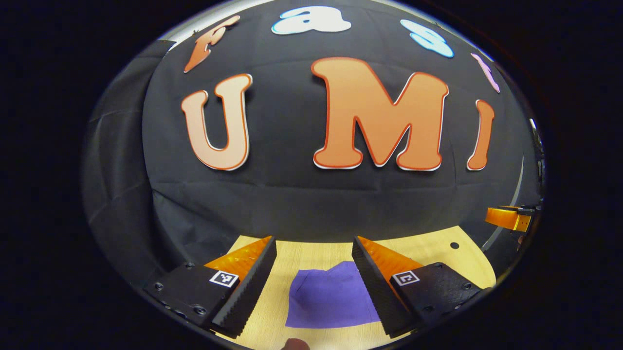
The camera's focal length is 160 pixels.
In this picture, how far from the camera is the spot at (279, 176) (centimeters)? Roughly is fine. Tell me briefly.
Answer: The estimated depth of the spot at (279, 176) from the camera is 45 centimeters.
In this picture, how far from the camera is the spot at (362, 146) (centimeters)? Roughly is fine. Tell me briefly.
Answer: The estimated depth of the spot at (362, 146) from the camera is 38 centimeters.
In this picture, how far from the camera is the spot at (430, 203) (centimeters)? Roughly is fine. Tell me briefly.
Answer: The estimated depth of the spot at (430, 203) from the camera is 45 centimeters.
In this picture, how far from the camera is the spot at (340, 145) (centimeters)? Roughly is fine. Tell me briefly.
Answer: The estimated depth of the spot at (340, 145) from the camera is 38 centimeters.
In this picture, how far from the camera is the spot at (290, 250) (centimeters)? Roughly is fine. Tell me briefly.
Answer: The estimated depth of the spot at (290, 250) from the camera is 60 centimeters.
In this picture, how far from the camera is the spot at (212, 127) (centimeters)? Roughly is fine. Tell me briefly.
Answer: The estimated depth of the spot at (212, 127) from the camera is 40 centimeters.
